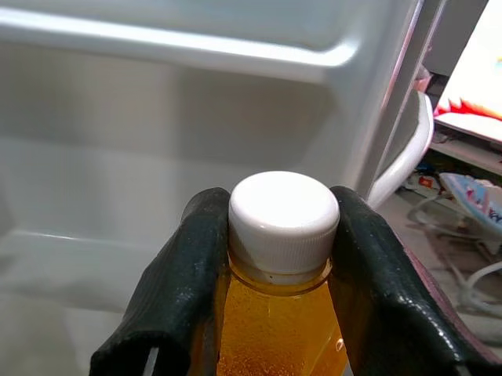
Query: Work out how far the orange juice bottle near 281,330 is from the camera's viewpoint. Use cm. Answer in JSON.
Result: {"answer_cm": 8.8}
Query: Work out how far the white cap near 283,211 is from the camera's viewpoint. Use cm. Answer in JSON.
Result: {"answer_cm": 7.5}
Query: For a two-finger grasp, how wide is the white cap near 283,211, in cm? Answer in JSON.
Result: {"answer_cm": 2.5}
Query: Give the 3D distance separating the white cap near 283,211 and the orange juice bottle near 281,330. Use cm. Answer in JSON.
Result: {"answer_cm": 3.6}
